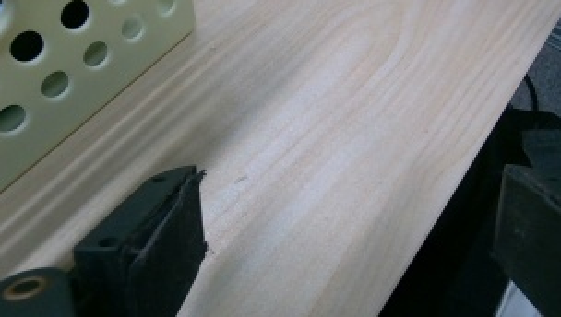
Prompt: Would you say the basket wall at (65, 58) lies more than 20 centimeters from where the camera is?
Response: no

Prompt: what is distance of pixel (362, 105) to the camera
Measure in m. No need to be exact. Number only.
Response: 0.15

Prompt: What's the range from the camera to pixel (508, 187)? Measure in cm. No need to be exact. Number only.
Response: 8

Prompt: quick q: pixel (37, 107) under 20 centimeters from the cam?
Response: yes

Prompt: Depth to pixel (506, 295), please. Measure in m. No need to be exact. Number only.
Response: 0.20

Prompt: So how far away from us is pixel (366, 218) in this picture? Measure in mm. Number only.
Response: 127

